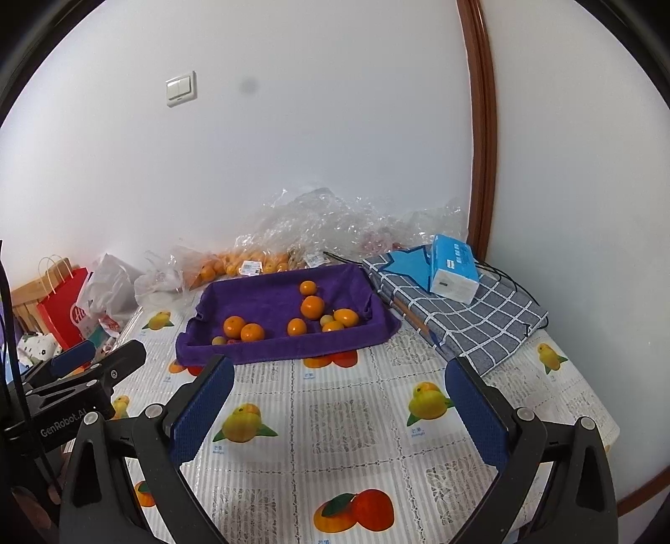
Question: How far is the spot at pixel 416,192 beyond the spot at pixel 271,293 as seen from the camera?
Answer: 4.9 inches

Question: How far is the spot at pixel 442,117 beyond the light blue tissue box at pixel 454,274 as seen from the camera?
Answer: 4.9 inches

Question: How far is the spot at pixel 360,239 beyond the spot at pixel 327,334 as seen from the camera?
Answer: 10.1 inches

